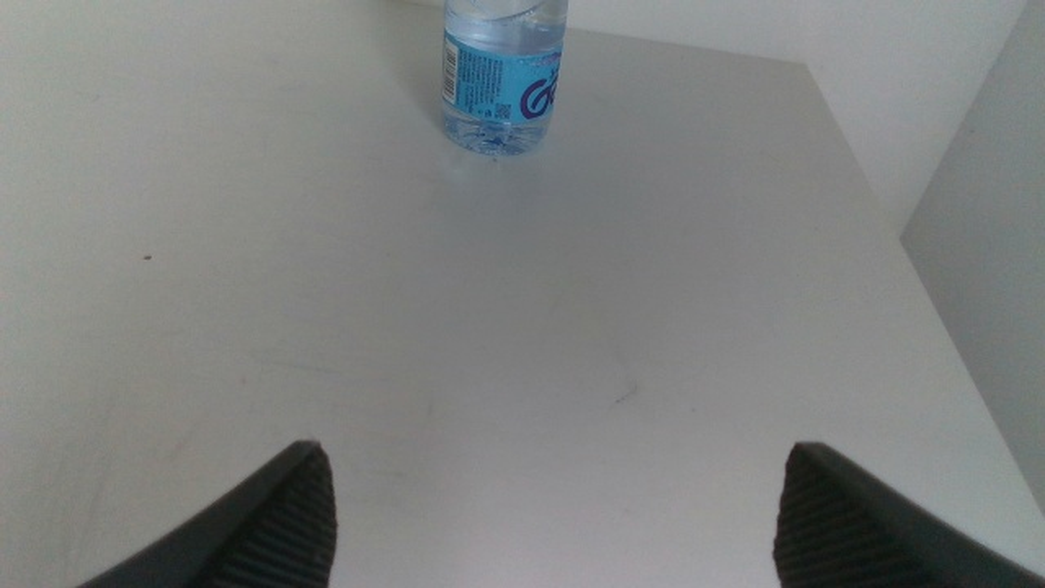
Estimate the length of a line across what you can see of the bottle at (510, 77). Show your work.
Actual size: about 6.3 cm
Edge pixels: (443, 77), (557, 77)
Size in the image = 557 - 443 = 114 px
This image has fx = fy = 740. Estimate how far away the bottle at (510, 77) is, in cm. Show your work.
Depth = focal length * actual size / size in the image = 740 * 6.3 / 114 = 40.9 cm
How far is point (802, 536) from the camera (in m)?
0.109
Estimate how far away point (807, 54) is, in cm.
60.4
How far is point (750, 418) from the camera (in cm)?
30.3
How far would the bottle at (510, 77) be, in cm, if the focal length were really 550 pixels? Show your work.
Depth = focal length * actual size / size in the image = 550 * 6.3 / 114 = 30.4 cm
